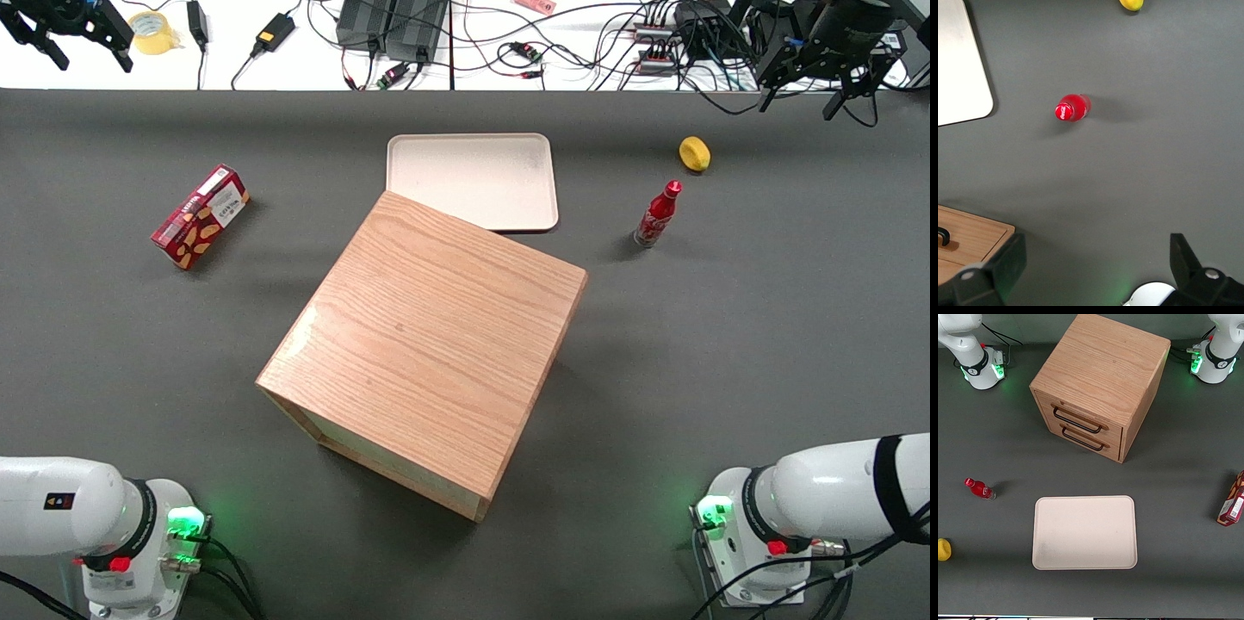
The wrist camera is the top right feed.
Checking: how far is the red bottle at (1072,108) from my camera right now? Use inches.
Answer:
16.4 in
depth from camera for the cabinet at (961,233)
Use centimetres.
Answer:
59.4 cm
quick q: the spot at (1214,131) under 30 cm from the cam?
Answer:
nope
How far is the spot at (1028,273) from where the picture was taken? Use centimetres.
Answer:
68.9 cm
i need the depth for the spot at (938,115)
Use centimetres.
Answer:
61.2 cm
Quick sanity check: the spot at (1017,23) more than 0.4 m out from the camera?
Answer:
yep
